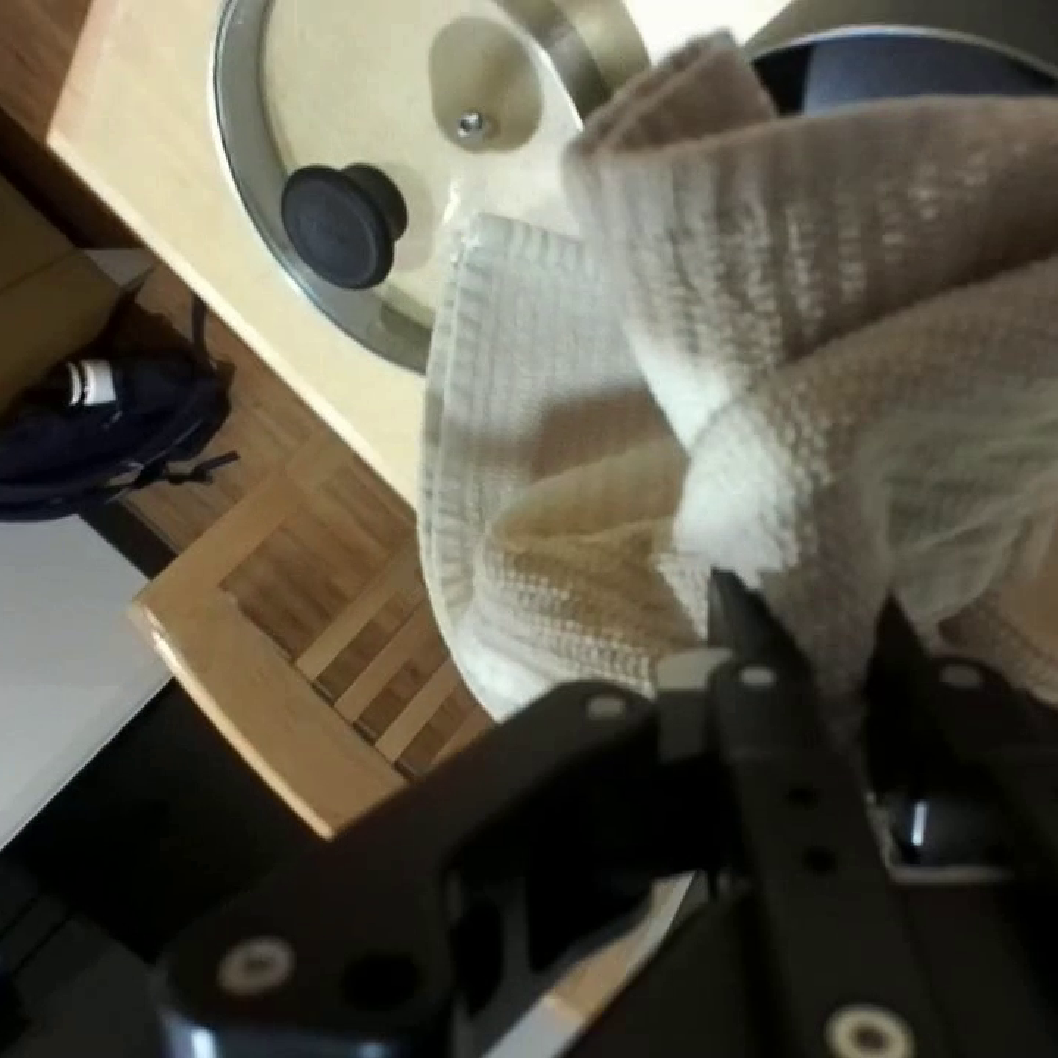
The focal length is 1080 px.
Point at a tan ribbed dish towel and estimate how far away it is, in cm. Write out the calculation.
Position in the image: (795, 387)
Edge pixels: (848, 108), (851, 687)
Apparent size = sqrt((851 - 848)^2 + (687 - 108)^2) = 579 px
Actual size ≈ 7.7 cm
Depth = focal length * actual size / apparent size = 1080 * 7.7 / 579 = 14.4 cm
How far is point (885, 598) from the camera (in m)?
0.15
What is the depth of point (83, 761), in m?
2.23
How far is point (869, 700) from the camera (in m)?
0.14
